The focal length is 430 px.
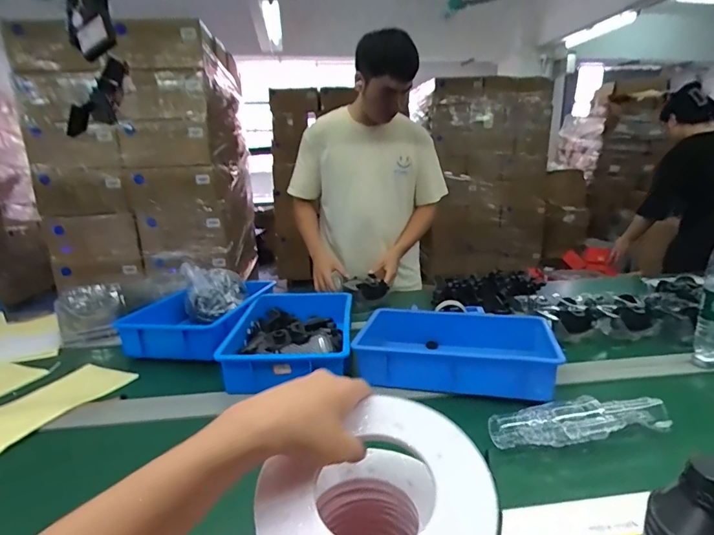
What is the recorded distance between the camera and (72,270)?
2.170 meters

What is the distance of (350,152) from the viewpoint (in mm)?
1484

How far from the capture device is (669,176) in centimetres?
210.4

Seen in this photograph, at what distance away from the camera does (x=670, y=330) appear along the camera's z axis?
43.37 inches

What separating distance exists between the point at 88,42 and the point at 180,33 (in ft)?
4.037

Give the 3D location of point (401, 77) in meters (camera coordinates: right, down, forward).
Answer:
(0.133, -0.572, 1.297)

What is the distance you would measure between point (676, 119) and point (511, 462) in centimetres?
208.9

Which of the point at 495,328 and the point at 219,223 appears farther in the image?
the point at 219,223

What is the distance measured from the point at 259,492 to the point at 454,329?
2.639 ft

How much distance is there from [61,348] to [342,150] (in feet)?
3.308

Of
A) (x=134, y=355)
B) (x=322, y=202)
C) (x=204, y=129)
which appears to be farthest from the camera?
(x=204, y=129)

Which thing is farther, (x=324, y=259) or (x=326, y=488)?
(x=324, y=259)

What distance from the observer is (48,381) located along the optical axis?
0.994m

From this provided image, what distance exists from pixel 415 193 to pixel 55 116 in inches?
62.32

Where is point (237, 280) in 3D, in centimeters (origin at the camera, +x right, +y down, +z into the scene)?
(-37.2, 4.1, 134.7)

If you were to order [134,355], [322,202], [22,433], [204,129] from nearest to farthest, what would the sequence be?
[22,433]
[134,355]
[322,202]
[204,129]

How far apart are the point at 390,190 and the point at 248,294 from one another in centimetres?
63.9

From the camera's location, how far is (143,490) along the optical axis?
0.966ft

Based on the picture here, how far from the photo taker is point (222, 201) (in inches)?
92.42

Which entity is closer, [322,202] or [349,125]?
[349,125]

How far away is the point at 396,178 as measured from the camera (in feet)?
5.053

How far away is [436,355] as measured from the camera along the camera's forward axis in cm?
86.9

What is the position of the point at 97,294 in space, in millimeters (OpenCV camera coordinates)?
(-755, 78, 1256)
